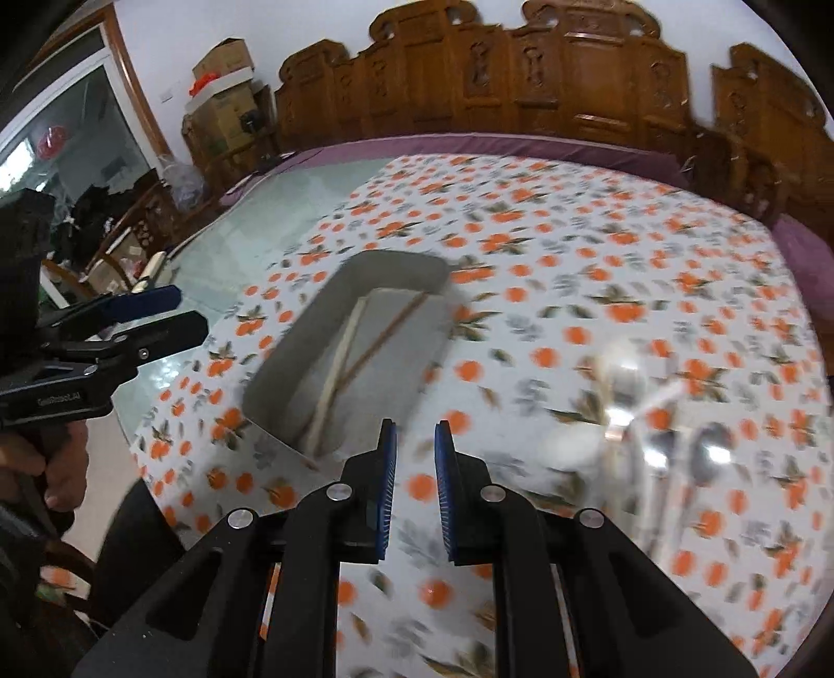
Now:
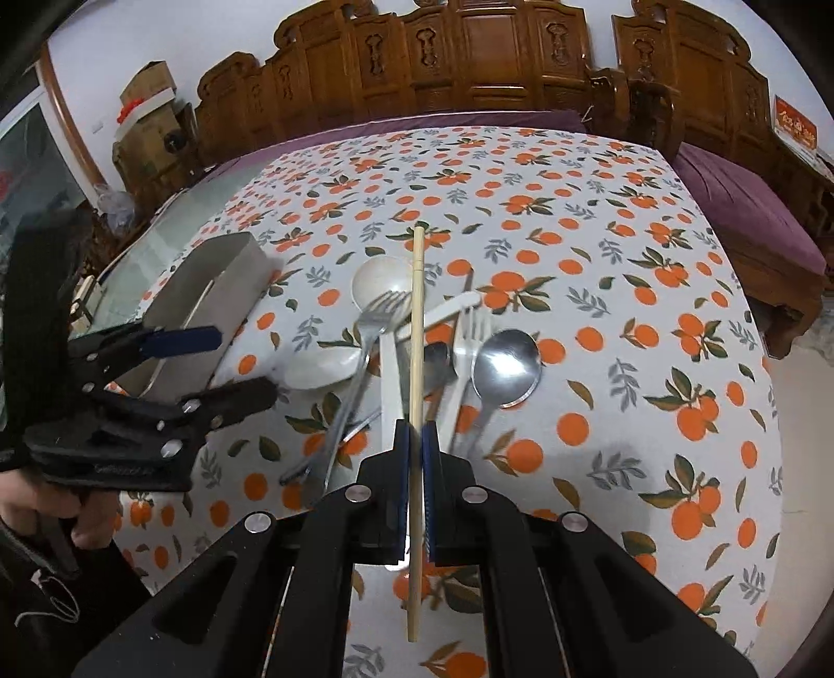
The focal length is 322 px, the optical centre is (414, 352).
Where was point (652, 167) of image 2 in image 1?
[767, 249]
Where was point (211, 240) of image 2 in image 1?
[375, 252]
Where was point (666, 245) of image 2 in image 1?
[785, 342]
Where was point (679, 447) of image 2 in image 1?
[786, 514]
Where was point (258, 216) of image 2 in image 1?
[401, 226]
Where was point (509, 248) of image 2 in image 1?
[693, 333]
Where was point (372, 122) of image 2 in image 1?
[473, 135]
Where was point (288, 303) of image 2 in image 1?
[495, 354]
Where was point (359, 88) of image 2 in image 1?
[460, 96]
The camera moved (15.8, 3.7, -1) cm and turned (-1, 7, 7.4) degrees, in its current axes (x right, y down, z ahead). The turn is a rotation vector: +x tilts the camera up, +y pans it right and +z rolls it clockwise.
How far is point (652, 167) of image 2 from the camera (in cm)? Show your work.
In image 1: (767, 249)
Lens distortion: too large to triangulate
Depth by eye ≈ 33.8 cm
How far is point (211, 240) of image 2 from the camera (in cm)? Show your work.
In image 1: (375, 252)
Lens distortion: too large to triangulate
Depth by eye ≈ 32.3 cm
